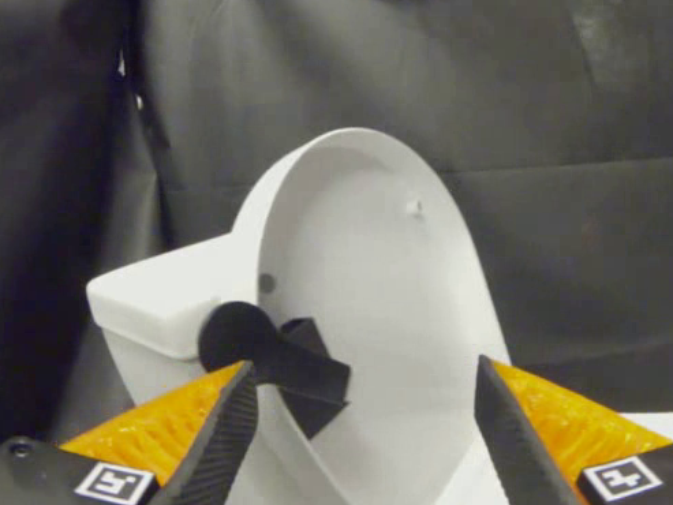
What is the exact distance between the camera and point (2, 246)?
0.405m

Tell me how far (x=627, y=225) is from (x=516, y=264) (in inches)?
7.50

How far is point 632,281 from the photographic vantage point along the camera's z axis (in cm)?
60.0

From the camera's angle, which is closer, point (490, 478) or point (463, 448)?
point (490, 478)

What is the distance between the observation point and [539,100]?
55.6cm

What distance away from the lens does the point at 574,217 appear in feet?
1.958

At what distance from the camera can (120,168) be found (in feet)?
2.101

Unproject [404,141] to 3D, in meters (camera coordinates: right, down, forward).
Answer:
(0.097, -0.182, 0.617)

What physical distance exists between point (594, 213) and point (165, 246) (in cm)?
69.8

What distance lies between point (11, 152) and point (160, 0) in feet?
1.394

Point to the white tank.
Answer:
(159, 311)

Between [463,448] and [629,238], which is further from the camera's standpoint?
[629,238]

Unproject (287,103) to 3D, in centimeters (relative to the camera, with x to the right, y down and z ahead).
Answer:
(-7.7, -25.4, 63.2)

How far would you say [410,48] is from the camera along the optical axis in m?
0.571

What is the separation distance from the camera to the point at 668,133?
1.709 feet

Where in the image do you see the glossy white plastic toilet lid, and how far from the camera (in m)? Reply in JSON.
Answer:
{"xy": [370, 261], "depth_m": 0.384}

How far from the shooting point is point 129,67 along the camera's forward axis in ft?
2.173

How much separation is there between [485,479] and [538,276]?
37.5cm
